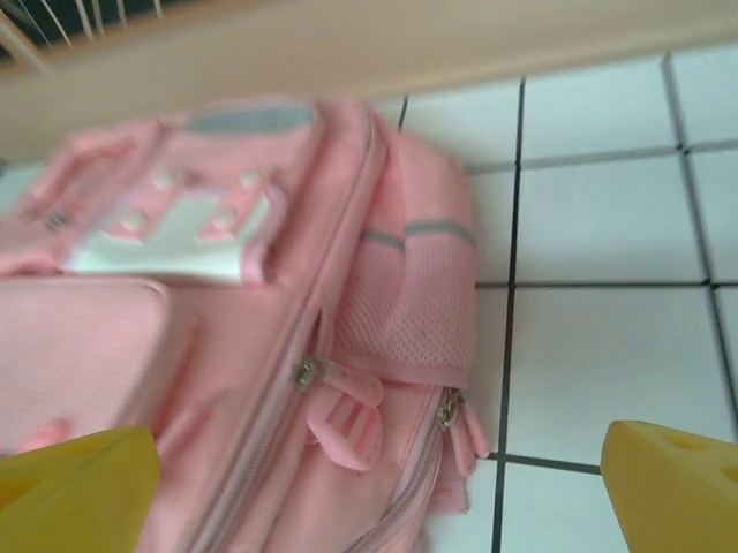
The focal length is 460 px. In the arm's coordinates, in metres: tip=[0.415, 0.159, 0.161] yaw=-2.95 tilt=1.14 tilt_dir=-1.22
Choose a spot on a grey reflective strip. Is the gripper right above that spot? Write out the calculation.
Grey reflective strip: at (268, 120)
Spot straight below the gripper: (486, 545)
Gap right in the image: about -0.092 m
Gap up in the image: about 0.241 m
Image right, in the arm's axes = (cos(yaw), sin(yaw)) = (cos(-2.95), sin(-2.95)) = (-0.982, -0.190)
Image up, in the arm's axes = (-sin(yaw), cos(yaw)) = (0.190, -0.982)
Move = gap right * image right + gap up * image up = -0.092 * (-0.982, -0.190) + 0.241 * (0.190, -0.982) = (0.136, -0.219) m
New position = tip + move = (0.415, 0.159) + (0.136, -0.219) = (0.551, -0.060) m
Distance to move = sqrt(0.136^2 + (-0.219)^2) = 0.258 m
Lined up (within 0.02 m)? 0.258 >= 0.02, so no
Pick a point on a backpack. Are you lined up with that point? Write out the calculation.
Backpack: at (239, 277)
Spot straight below the gripper: (486, 545)
Gap right in the image: about -0.082 m
Gap up in the image: about 0.101 m
Image right, in the arm's axes = (cos(yaw), sin(yaw)) = (cos(-2.95), sin(-2.95)) = (-0.982, -0.190)
Image up, in the arm's axes = (-sin(yaw), cos(yaw)) = (0.190, -0.982)
Move = gap right * image right + gap up * image up = -0.082 * (-0.982, -0.190) + 0.101 * (0.190, -0.982) = (0.100, -0.084) m
New position = tip + move = (0.415, 0.159) + (0.100, -0.084) = (0.515, 0.075) m
Distance to move = sqrt(0.100^2 + (-0.084)^2) = 0.131 m
Lined up (within 0.02 m)? 0.131 >= 0.02, so no
